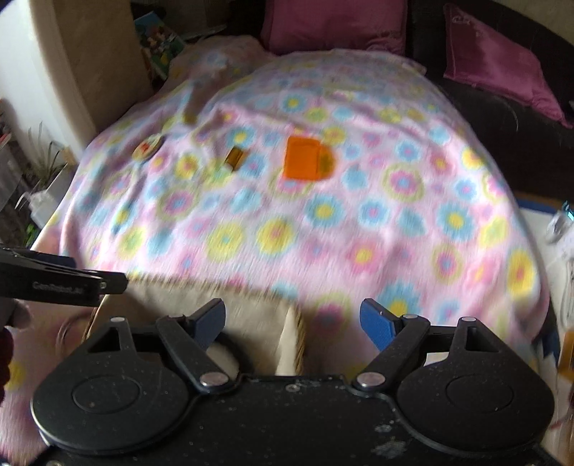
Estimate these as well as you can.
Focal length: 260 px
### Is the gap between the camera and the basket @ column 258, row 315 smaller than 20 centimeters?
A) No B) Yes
A

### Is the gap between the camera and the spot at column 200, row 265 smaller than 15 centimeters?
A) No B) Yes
A

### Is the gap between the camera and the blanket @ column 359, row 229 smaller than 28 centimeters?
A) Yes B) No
B

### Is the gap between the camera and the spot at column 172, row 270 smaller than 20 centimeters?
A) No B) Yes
A

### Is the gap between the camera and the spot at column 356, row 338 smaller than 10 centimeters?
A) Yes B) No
B

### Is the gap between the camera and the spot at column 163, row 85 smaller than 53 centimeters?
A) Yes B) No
B

